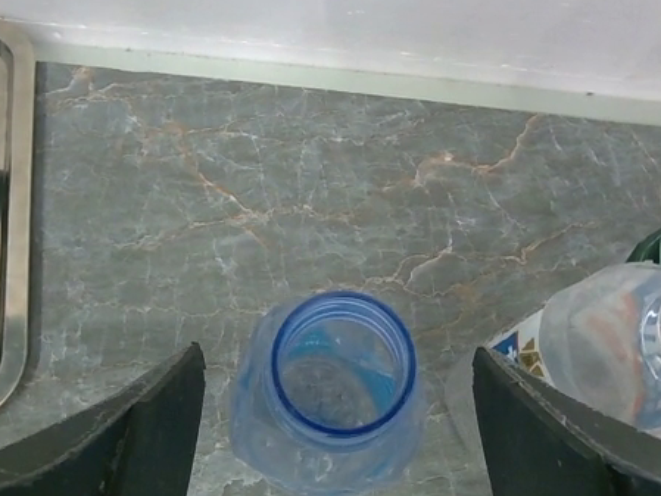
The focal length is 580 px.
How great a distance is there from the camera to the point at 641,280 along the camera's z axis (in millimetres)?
184

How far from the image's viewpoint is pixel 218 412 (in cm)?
31.4

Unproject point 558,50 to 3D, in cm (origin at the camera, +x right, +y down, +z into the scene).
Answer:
(15.7, -13.5, 39.7)

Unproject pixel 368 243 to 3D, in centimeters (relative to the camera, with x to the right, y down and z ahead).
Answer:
(2.4, -0.2, 35.7)

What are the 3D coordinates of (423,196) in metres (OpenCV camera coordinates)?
(0.060, -0.033, 0.372)

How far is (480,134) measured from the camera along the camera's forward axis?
0.393 metres

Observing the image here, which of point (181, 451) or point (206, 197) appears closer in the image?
point (181, 451)

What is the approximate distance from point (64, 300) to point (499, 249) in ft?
0.863

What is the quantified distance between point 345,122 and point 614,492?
33.8 centimetres

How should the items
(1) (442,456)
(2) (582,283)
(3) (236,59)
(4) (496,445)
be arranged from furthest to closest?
(3) (236,59) → (1) (442,456) → (2) (582,283) → (4) (496,445)

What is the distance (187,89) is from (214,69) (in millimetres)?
23

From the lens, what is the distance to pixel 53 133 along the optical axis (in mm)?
368

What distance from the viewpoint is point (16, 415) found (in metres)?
0.306

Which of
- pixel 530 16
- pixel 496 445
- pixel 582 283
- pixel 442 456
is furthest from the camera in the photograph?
pixel 530 16

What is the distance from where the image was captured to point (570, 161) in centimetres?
39.1

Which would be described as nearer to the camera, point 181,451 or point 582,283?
point 181,451

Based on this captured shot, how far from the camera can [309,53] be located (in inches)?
15.86

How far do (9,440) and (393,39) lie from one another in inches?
13.24

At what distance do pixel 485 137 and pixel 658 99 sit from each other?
0.491ft

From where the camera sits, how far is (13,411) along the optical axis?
0.306 metres

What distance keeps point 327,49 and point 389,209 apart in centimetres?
12.3

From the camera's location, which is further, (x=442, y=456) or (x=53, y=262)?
(x=53, y=262)

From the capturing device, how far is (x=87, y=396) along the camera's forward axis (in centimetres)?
31.2
